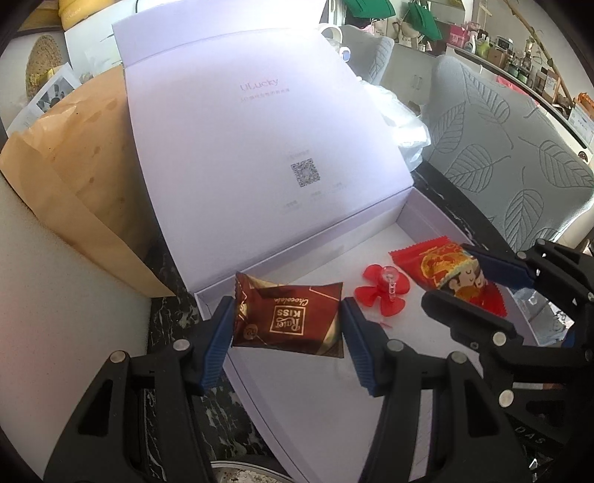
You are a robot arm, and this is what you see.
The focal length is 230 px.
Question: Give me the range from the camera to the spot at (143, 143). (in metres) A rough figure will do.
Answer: 0.14 m

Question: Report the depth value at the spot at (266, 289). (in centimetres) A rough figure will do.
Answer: 12 cm

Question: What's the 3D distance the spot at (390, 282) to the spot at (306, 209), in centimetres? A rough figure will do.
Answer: 9 cm

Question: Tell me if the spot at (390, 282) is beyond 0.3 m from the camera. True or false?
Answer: False

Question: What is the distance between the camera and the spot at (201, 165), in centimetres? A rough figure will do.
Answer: 15 cm

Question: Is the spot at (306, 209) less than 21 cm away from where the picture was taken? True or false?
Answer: True

